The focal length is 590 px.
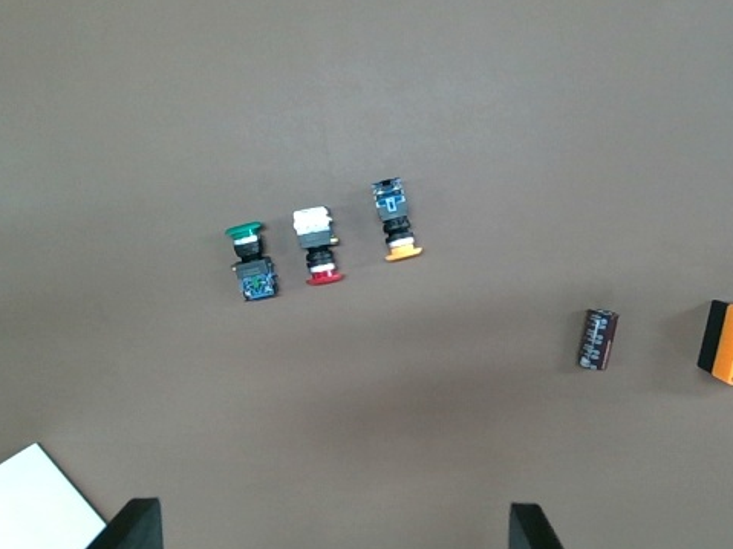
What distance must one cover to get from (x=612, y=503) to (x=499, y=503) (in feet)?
0.42

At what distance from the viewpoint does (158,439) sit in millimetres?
676

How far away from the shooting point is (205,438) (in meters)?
0.67

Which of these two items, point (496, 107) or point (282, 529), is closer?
point (496, 107)

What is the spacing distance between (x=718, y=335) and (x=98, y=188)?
2.215 feet

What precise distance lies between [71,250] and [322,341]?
29.3 cm

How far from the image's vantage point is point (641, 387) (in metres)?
0.64

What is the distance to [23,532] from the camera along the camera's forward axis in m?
0.59

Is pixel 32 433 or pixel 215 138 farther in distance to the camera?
pixel 32 433

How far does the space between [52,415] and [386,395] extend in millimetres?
385

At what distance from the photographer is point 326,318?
64.9 centimetres

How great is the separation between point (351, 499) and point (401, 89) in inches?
17.98

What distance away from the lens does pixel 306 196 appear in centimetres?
63.4

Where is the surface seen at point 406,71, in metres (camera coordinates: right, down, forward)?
(0.041, -0.207, 0.612)

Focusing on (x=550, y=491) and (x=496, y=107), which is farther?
(x=550, y=491)

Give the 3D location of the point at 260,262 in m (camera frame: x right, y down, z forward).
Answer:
(-0.109, -0.012, 0.615)

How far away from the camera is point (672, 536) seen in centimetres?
65.8

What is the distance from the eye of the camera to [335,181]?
0.63 meters

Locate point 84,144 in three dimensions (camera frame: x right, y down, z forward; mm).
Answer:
(-299, -138, 639)

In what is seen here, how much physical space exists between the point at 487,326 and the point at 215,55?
1.320ft

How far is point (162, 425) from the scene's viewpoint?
0.67 metres
